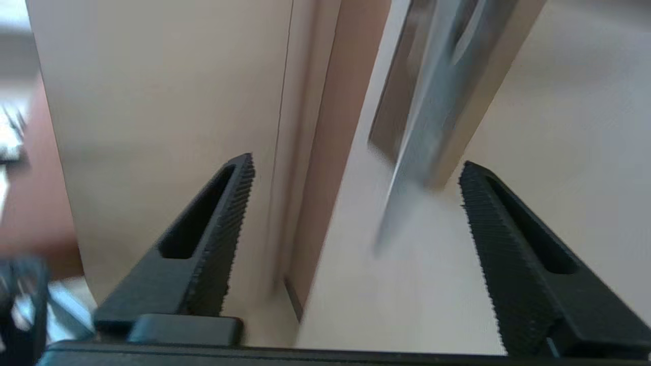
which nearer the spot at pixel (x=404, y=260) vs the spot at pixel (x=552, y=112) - The spot at pixel (x=552, y=112)
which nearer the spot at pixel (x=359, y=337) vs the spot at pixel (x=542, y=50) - The spot at pixel (x=542, y=50)
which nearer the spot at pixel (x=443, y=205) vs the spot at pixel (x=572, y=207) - The spot at pixel (x=572, y=207)
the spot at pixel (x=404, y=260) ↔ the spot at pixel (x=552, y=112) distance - 19.7 cm
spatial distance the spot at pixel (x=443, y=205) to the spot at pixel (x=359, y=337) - 26.8 cm
